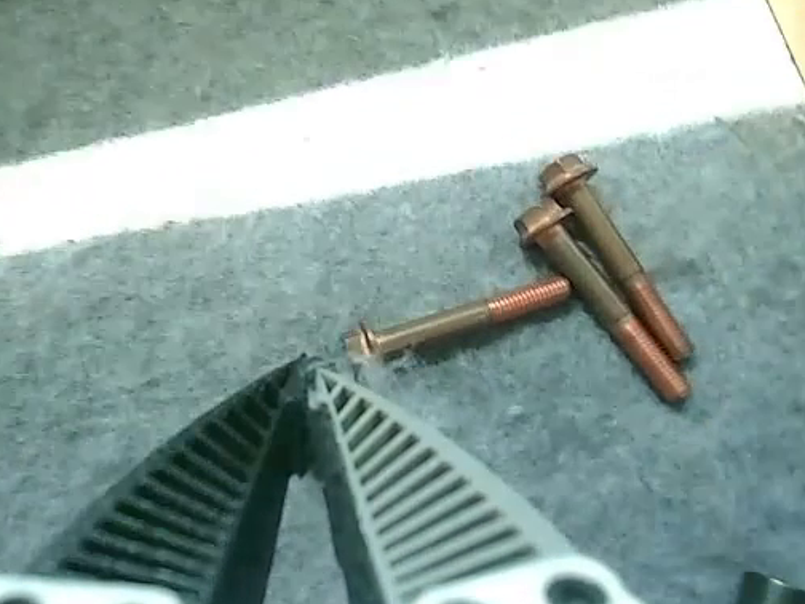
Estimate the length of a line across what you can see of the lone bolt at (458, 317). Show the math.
Actual size ≈ 7.3 cm
Edges: (349, 348), (570, 287)
Apparent size = √((570 - 349)² + (348 - 287)²) = 229 px
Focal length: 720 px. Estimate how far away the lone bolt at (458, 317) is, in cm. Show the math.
Depth = focal length · actual size / apparent size = 720 · 7.3 / 229 = 23.0 cm
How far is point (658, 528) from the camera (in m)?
0.21
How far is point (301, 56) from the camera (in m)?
0.28
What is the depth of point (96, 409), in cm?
23.3
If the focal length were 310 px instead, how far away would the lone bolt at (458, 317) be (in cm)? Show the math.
Depth = focal length · actual size / apparent size = 310 · 7.3 / 229 = 9.9 cm
